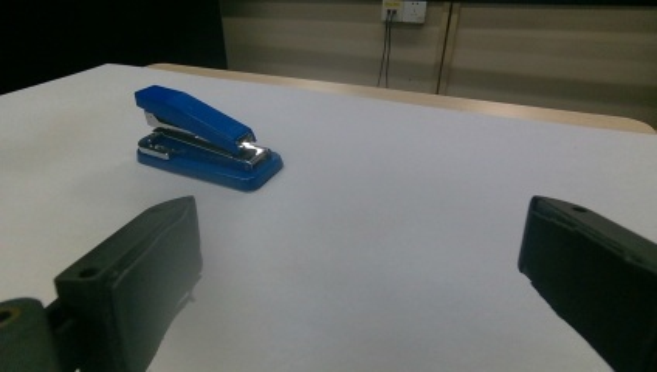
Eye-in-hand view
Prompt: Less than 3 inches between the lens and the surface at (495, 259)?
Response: no

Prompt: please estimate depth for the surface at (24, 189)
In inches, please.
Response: about 10.8 inches

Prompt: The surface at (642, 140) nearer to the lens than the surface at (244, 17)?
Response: yes

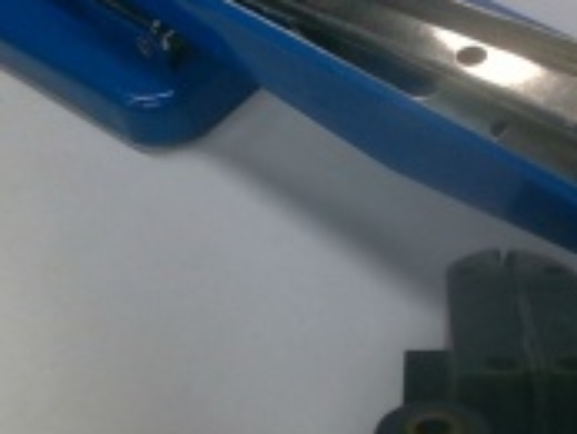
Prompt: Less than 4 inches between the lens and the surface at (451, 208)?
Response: no

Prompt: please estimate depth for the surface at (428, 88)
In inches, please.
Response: about 3.8 inches

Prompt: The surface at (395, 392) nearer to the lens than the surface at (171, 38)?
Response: yes

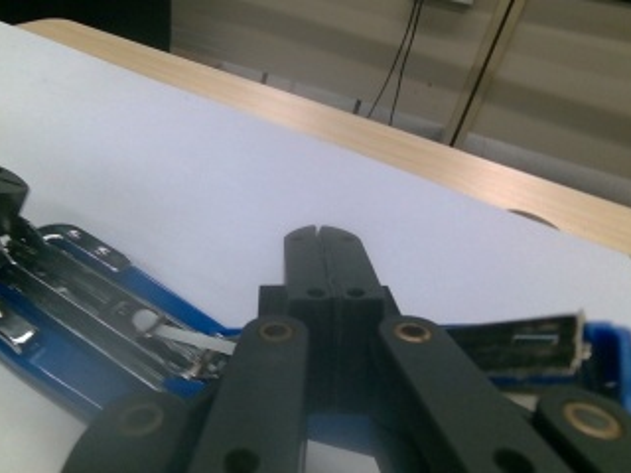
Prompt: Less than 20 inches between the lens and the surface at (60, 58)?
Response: yes

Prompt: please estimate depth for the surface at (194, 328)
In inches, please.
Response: about 6.2 inches

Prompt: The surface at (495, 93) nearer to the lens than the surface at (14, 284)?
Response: no

